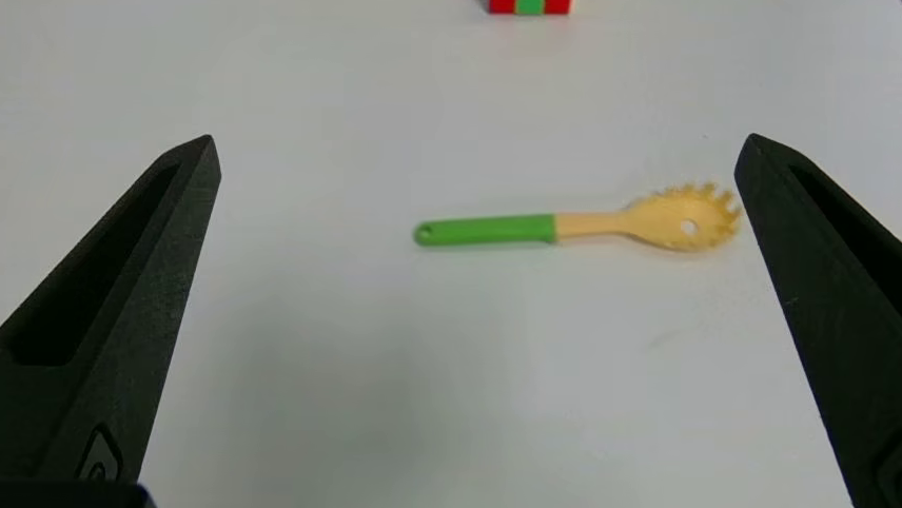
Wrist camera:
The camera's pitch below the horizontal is 67°.
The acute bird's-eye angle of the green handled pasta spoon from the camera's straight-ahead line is 87°.
